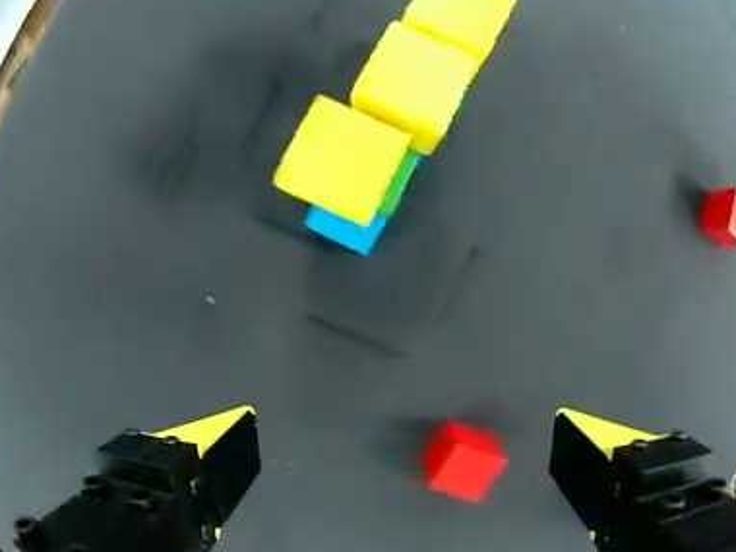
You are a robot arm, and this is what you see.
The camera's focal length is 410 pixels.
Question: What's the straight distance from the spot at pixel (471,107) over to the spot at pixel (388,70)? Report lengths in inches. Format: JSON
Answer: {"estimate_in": 4.1}

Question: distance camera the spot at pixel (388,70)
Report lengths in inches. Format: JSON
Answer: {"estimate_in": 4.4}

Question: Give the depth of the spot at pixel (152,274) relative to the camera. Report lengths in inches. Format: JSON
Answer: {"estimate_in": 8.0}

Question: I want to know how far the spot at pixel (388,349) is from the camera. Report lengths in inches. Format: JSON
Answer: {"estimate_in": 8.2}

